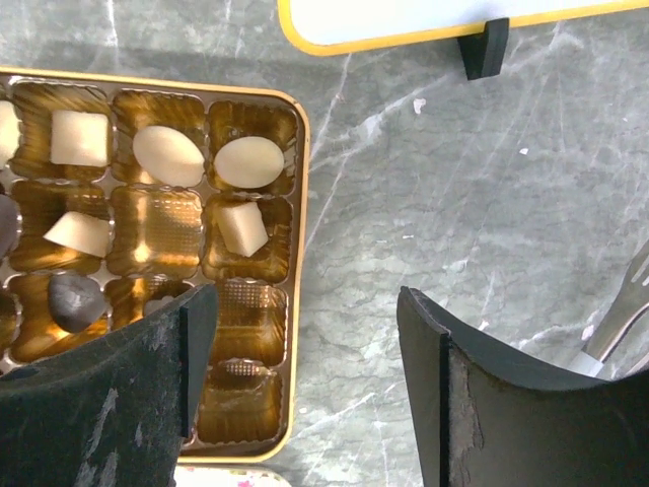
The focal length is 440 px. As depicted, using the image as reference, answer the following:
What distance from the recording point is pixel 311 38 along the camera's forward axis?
0.227m

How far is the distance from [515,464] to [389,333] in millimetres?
224

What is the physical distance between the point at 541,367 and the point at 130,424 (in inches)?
3.05

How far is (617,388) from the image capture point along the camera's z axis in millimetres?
41

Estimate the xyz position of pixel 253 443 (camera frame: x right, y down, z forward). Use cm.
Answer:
(-3.7, 10.3, 22.7)

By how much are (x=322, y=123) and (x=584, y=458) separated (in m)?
0.238

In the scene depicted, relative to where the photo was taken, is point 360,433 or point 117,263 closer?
point 117,263

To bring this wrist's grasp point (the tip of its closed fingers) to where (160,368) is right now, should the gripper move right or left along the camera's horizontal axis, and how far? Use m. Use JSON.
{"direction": "left", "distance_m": 0.031}

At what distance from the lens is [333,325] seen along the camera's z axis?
0.277 metres

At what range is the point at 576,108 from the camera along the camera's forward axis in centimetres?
28.6

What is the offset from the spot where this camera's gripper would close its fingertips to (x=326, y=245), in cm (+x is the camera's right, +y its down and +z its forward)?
(0.7, -1.7, 12.3)

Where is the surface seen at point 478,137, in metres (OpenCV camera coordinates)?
(0.098, -0.067, 0.279)

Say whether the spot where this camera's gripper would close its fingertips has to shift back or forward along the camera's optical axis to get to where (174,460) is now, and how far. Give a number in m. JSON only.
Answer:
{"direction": "back", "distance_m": 0.040}

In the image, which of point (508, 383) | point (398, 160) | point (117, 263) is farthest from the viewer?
point (398, 160)

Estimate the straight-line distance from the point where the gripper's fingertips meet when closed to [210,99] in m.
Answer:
0.110

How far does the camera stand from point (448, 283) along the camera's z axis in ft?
0.936

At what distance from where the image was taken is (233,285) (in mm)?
235

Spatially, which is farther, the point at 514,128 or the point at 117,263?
the point at 514,128

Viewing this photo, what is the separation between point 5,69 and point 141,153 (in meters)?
0.063

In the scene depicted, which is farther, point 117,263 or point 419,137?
point 419,137

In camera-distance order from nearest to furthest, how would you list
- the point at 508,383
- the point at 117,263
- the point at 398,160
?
the point at 508,383
the point at 117,263
the point at 398,160

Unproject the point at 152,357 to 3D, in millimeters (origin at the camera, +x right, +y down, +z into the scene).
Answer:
(-37, 25, 95)

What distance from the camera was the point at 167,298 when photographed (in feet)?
0.764

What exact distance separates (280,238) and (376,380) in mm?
119

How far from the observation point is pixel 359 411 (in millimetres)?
286

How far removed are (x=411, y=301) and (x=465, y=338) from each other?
32 millimetres

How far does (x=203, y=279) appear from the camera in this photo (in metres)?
0.233
